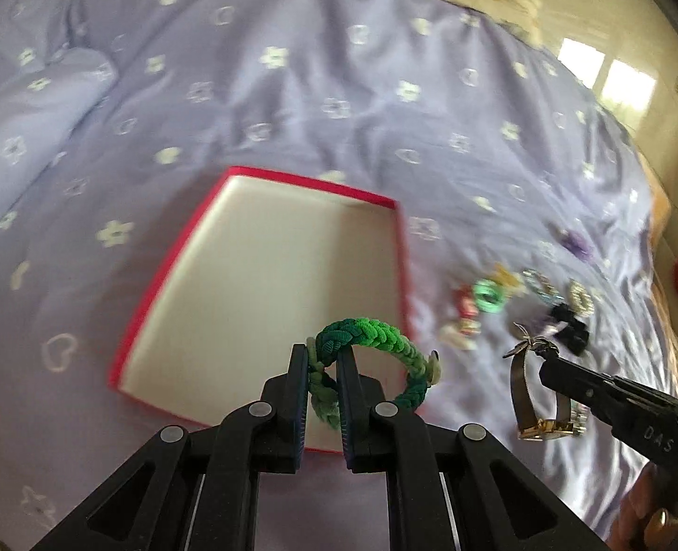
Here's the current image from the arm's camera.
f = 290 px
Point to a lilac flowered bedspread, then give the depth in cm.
(287, 89), 40.0 cm
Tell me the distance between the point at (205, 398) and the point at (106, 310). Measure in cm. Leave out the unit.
12.3
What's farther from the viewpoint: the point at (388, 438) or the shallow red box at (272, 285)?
shallow red box at (272, 285)
